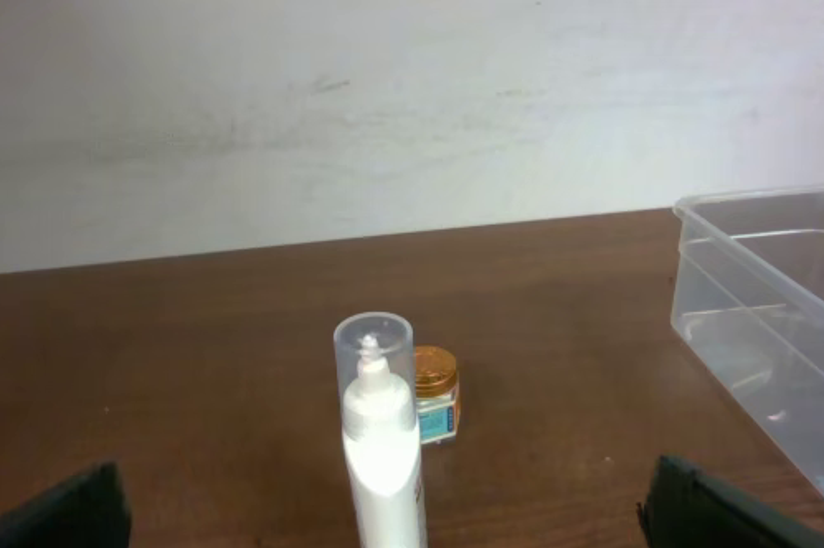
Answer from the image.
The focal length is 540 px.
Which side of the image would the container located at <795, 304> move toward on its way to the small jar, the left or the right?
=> Left
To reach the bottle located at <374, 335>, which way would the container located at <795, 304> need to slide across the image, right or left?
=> Left
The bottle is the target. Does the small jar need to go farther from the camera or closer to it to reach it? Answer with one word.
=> Closer
